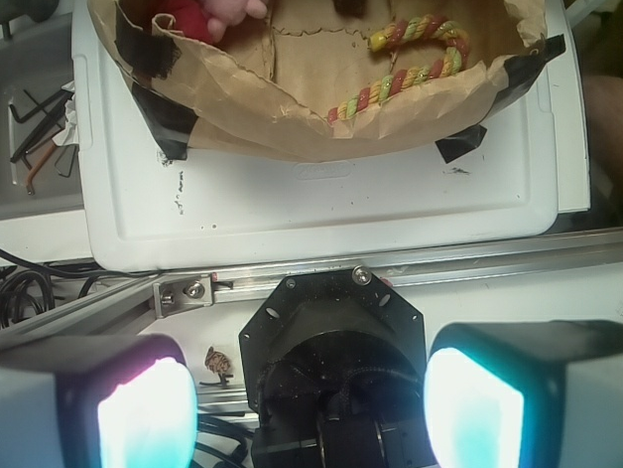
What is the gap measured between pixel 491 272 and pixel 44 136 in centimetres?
51.9

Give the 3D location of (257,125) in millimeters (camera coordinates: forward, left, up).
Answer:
(166, 27, 55)

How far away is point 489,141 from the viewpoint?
0.298m

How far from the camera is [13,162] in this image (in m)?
0.367

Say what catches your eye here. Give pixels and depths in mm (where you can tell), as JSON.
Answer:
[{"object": "multicolored rope", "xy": [402, 80]}, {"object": "aluminium rail", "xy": [393, 270], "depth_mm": 296}, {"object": "white tray", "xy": [295, 210], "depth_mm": 294}]

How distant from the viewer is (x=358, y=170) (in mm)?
293

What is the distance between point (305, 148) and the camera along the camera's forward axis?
17.9 centimetres

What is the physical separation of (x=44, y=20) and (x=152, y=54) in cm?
29.4

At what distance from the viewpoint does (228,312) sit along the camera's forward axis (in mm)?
320

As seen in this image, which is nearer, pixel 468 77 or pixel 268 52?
pixel 468 77

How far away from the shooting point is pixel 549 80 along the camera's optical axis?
30.1cm

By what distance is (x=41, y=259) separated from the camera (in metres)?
0.311

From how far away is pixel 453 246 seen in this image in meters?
0.297

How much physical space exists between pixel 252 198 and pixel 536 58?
8.74 inches

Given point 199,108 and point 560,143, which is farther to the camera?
point 560,143

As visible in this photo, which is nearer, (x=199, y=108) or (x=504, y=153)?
(x=199, y=108)

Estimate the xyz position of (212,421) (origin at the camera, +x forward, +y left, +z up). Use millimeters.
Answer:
(308, 97, -184)

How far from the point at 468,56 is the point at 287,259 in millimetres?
233
